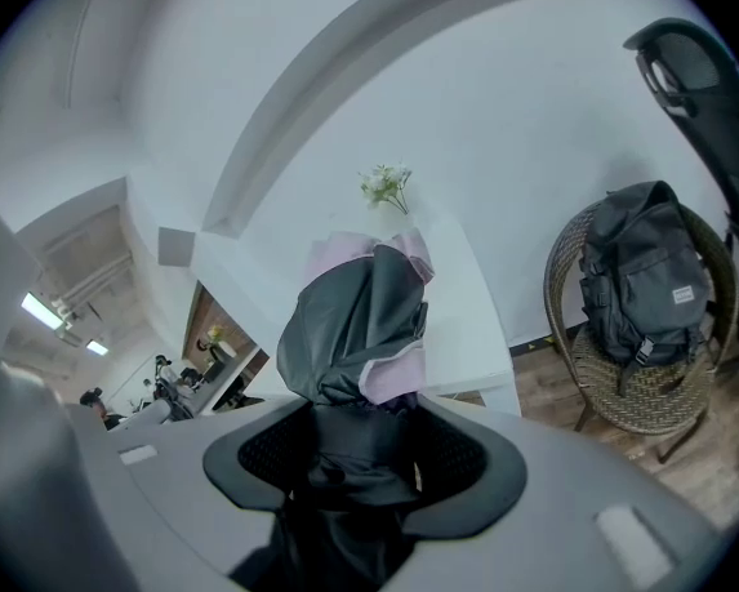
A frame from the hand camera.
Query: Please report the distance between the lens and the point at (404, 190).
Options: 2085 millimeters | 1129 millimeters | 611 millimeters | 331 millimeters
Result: 611 millimeters
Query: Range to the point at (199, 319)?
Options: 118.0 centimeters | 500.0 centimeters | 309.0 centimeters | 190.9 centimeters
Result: 190.9 centimeters
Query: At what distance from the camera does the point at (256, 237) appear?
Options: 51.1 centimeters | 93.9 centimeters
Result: 93.9 centimeters
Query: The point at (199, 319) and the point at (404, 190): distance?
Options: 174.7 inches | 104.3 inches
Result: 104.3 inches
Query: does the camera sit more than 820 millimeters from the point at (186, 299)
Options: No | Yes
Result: Yes
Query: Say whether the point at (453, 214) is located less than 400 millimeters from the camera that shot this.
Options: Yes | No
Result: No
